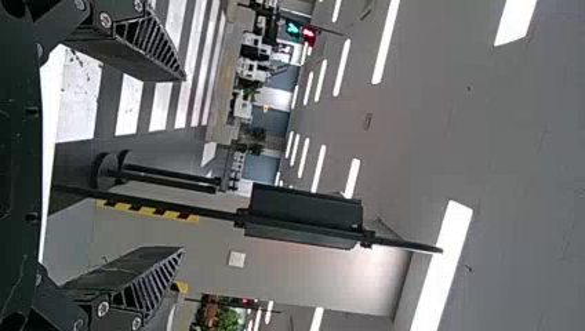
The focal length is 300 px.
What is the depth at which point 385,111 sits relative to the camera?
144.91 inches

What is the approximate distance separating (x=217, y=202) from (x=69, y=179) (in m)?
1.058

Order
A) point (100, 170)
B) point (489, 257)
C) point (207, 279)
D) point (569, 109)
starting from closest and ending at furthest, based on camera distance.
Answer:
point (569, 109), point (489, 257), point (100, 170), point (207, 279)

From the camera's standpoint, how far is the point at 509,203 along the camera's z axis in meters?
1.712

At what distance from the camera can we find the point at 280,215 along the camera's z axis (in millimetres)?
1694

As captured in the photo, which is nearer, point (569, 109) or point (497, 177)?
point (569, 109)

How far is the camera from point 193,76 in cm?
408.5

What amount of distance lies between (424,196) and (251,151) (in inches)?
267.57

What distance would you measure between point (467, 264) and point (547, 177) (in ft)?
2.389

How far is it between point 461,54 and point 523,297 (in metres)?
1.831

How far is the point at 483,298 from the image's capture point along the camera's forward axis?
174.8 cm

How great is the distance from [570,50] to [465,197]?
101.0 cm

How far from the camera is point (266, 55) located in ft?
22.043

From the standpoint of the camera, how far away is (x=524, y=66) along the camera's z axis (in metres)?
1.797

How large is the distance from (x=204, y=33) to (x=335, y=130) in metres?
2.769

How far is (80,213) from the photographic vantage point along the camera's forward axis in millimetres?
1980

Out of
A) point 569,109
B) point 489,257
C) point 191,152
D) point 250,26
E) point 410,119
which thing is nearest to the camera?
point 569,109

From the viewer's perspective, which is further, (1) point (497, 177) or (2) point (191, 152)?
(2) point (191, 152)

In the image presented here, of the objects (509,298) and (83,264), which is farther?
(83,264)

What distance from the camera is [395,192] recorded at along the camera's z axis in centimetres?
303.5

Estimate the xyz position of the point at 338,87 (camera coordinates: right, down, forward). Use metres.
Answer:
(0.910, -1.533, 5.979)

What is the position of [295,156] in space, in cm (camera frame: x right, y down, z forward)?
(7.1, -19.8, 794.7)

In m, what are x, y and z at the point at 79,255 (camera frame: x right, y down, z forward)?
(-1.472, 0.634, 2.036)
